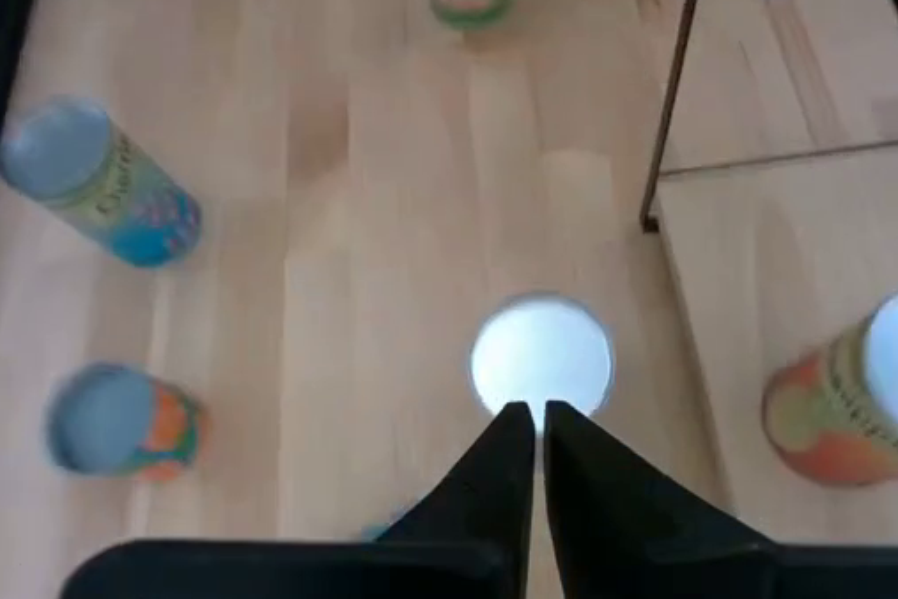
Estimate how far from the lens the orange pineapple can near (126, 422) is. ~313 millimetres
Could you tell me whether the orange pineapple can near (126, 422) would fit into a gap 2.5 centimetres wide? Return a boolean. False
